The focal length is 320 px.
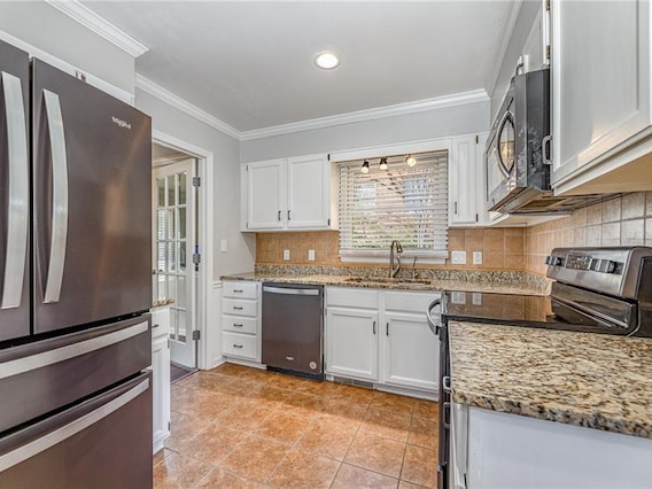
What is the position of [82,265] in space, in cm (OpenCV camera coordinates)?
(-87, 8, 110)

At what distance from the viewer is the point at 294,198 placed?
313 centimetres

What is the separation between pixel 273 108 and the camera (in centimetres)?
281

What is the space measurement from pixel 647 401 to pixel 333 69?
2.25m

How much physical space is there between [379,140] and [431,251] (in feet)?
3.63

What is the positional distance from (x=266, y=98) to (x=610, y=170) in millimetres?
2438

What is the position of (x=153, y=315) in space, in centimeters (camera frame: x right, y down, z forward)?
(-97, 40, 175)

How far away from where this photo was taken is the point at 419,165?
115 inches

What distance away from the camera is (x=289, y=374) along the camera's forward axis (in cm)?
284

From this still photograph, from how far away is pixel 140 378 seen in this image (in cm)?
135

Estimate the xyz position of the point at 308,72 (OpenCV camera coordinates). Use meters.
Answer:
(-0.13, -1.21, 2.23)

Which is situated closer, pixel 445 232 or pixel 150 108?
pixel 150 108

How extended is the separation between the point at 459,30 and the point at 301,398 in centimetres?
264

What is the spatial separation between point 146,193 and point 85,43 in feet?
3.10

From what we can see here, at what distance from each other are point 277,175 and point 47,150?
7.52ft

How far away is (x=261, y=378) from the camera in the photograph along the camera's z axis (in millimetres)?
2777

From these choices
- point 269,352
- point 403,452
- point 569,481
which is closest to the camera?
point 569,481

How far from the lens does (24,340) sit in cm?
95

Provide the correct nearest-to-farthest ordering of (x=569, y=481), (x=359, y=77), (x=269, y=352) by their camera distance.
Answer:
(x=569, y=481)
(x=359, y=77)
(x=269, y=352)

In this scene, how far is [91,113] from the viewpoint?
3.75 feet

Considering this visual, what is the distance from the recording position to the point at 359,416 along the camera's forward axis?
2183mm

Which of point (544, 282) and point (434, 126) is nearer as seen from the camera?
point (544, 282)

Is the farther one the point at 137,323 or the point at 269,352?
the point at 269,352
